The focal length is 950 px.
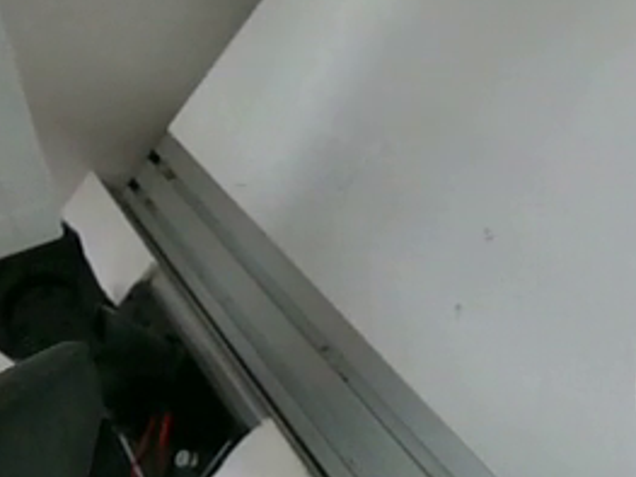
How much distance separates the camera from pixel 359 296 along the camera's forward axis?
52.6 cm

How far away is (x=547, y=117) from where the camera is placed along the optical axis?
1.585ft

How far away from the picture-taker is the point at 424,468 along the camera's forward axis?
0.44 meters

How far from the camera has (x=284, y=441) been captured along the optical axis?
49.8 centimetres

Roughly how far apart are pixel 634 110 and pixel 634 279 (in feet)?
0.30

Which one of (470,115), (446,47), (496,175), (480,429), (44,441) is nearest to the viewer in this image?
(44,441)

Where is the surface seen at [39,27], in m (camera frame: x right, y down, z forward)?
(-0.219, -0.167, 0.775)

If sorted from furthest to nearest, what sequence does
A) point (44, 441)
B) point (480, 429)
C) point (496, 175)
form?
1. point (496, 175)
2. point (480, 429)
3. point (44, 441)

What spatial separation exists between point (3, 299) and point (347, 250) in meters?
0.19

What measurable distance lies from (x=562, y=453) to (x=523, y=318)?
0.07m

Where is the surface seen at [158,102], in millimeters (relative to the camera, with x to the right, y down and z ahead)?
(-137, -117, 839)

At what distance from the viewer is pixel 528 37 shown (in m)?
0.53

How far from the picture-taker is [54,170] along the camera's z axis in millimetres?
828

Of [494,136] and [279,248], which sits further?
[279,248]

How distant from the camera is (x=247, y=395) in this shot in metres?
0.55

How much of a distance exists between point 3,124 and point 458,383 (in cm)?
26.2

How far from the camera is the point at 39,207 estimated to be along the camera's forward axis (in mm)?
514

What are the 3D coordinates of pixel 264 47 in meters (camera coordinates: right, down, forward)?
(-0.040, -0.149, 0.747)

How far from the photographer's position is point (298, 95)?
26.54 inches

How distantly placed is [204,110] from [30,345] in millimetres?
303

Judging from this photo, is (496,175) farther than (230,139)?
No

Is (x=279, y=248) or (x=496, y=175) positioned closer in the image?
(x=496, y=175)

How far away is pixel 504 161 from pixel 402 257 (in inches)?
2.99
